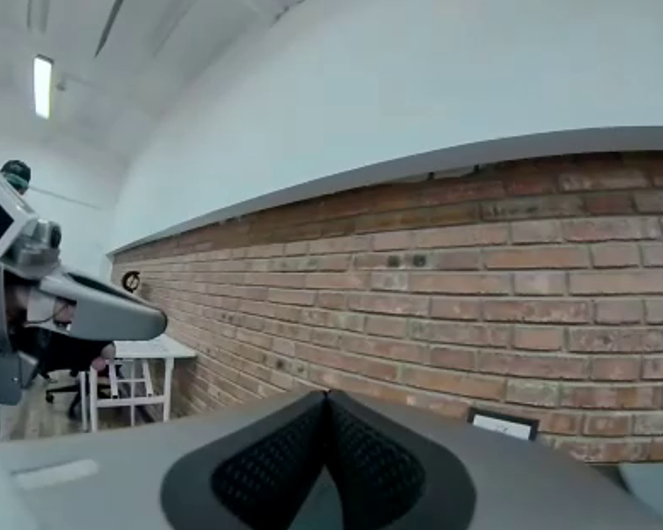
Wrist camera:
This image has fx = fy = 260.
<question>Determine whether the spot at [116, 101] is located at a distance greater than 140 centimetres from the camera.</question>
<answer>Yes</answer>
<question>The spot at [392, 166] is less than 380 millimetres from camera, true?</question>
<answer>No</answer>
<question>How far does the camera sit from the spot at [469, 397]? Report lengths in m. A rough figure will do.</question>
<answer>The spot at [469, 397] appears at a camera distance of 0.51 metres.</answer>
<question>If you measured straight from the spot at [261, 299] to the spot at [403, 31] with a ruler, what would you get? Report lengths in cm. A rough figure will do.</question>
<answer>The spot at [403, 31] lies at a distance from the spot at [261, 299] of about 105 centimetres.</answer>
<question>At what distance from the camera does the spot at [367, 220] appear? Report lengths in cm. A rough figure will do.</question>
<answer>The spot at [367, 220] has a depth from the camera of 76 centimetres.</answer>
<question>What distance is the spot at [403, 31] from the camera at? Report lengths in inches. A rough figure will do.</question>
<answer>The camera is separated from the spot at [403, 31] by 25 inches.</answer>
